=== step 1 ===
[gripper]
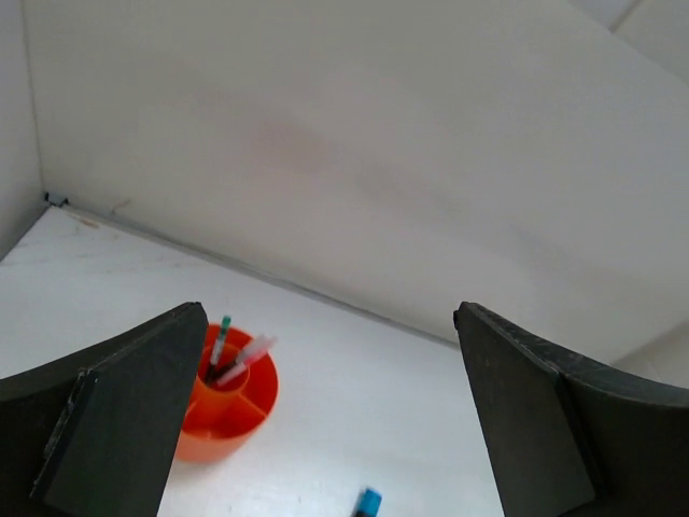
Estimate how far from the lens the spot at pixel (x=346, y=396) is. 66.4cm
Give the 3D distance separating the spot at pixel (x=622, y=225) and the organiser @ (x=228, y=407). 63.8cm
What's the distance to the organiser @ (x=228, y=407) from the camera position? 48.6cm
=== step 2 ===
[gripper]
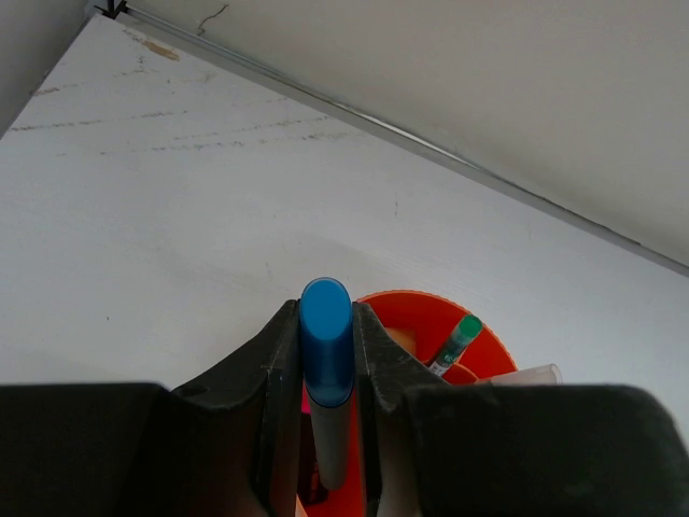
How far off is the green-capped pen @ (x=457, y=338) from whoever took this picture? 18.4cm
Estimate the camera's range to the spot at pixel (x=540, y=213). 43.7cm
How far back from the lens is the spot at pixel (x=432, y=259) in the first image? 72.7cm
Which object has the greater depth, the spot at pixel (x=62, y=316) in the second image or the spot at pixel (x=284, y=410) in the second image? The spot at pixel (x=62, y=316) in the second image
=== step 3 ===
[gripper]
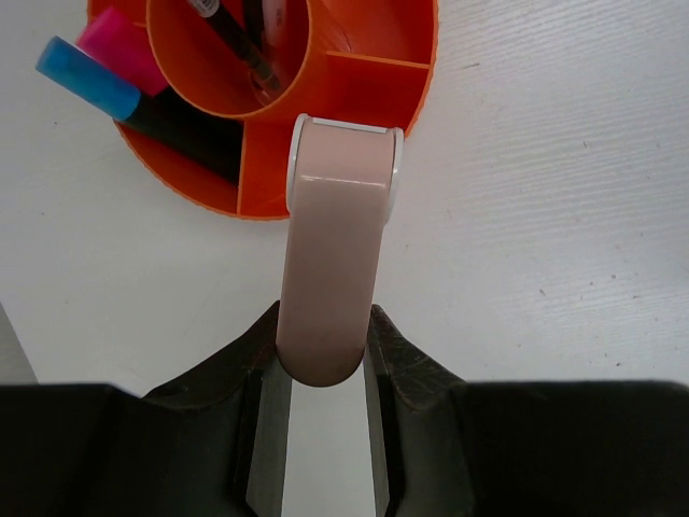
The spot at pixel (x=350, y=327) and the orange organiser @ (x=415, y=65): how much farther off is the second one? 5.9cm
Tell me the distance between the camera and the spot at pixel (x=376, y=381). 8.3cm
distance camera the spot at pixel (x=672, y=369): 27.5cm
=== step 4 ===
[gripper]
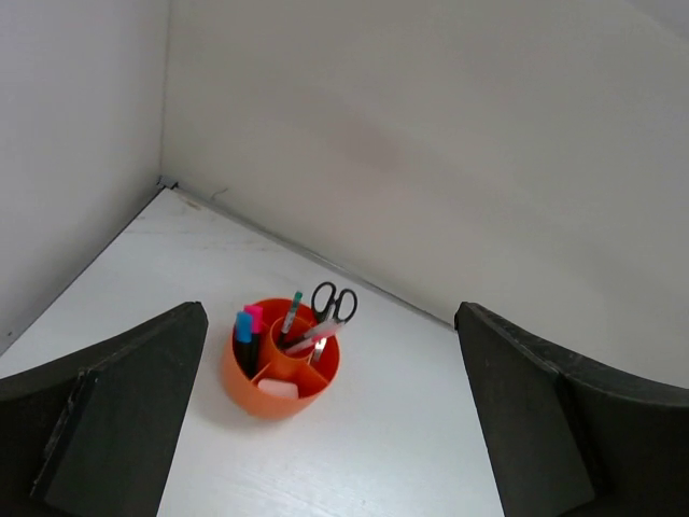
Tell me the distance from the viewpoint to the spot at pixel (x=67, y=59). 43.2cm
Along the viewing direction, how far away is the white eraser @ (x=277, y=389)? 53.7cm
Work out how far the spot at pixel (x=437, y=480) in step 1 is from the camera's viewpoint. 64.2cm
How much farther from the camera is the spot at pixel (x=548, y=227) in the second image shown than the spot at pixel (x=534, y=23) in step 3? 20.2cm
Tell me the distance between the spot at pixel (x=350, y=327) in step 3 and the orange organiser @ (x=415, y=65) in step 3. 11.4cm
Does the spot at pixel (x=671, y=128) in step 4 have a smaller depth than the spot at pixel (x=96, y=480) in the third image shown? Nope
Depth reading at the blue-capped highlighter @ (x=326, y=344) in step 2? 11.7cm
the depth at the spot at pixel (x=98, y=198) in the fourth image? 61.5cm
